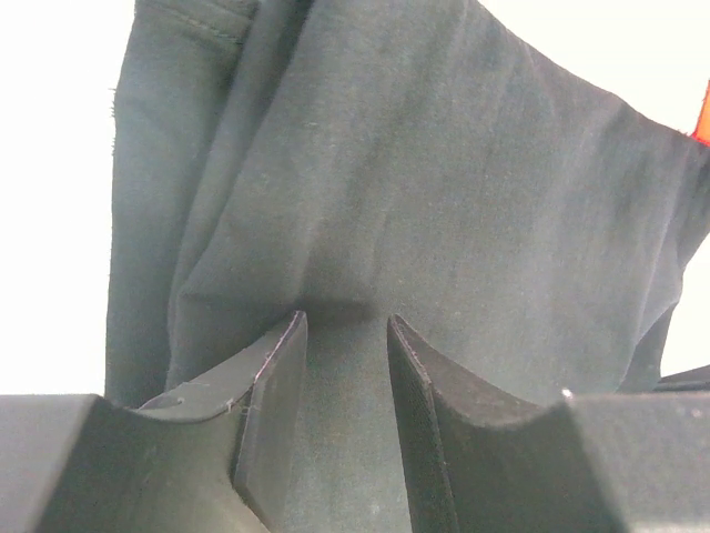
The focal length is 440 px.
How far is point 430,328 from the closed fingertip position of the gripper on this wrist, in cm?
4.7

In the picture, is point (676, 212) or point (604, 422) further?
point (676, 212)

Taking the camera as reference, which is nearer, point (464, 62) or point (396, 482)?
point (464, 62)

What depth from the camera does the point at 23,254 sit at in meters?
0.107

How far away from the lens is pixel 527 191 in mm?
187

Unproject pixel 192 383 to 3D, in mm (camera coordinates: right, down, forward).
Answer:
(-31, 23, 87)

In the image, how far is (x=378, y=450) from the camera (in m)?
0.182

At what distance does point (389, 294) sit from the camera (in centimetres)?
16.4

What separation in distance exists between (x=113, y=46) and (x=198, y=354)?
86 millimetres

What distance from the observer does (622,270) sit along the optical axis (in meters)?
0.244

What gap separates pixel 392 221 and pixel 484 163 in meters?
0.047

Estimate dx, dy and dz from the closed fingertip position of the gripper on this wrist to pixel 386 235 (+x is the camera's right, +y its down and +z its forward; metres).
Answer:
(0.016, -0.030, 0.008)

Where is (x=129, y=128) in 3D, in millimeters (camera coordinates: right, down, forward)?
(-56, -37, 111)

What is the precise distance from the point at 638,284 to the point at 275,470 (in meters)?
0.245

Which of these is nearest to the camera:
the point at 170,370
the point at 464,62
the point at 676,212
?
the point at 170,370

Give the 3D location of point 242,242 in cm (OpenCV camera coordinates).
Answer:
(-3.1, -0.8, 12.9)

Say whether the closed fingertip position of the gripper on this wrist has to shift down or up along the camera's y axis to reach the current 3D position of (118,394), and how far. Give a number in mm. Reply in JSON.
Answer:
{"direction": "down", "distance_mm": 19}

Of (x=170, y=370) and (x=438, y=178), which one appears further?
(x=438, y=178)

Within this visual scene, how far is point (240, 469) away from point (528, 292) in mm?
170

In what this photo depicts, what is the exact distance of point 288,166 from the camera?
12.9cm

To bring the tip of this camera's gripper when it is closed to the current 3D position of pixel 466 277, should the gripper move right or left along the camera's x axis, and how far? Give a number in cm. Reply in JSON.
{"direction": "right", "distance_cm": 5.1}

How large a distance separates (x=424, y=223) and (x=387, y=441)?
93 millimetres

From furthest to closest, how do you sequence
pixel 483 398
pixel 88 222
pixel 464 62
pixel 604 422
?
pixel 464 62 > pixel 88 222 > pixel 483 398 > pixel 604 422

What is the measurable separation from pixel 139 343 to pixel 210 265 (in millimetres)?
32

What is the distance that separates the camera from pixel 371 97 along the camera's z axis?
139 mm

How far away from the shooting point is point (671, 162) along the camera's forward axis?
246mm

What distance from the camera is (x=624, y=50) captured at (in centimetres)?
21.6
